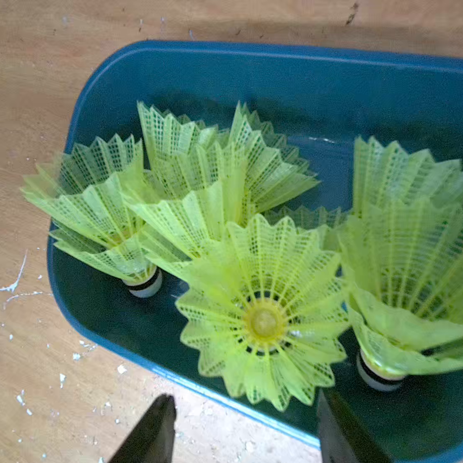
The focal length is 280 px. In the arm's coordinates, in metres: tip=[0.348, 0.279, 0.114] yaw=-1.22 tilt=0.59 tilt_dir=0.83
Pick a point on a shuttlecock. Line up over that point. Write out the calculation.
Shuttlecock: pixel (436, 276)
Where the gripper would land: (256, 380)
Gap right in the image ≈ 0.075 m
Gap up in the image ≈ 0.042 m
Image right, in the arm's axes = (cos(yaw), sin(yaw)) = (cos(-1.22), sin(-1.22)) = (0.344, -0.939)
Image up, in the arm's axes = (-sin(yaw), cos(yaw)) = (0.939, 0.344)
Move = gap right * image right + gap up * image up = 0.075 * (0.344, -0.939) + 0.042 * (0.939, 0.344) = (0.065, -0.056) m
New position = tip + move = (0.348, 0.279) + (0.065, -0.056) = (0.413, 0.223) m
Distance to move = sqrt(0.065^2 + (-0.056)^2) = 0.086 m
Lined up already (within 0.02 m)? 0.086 >= 0.02, so no
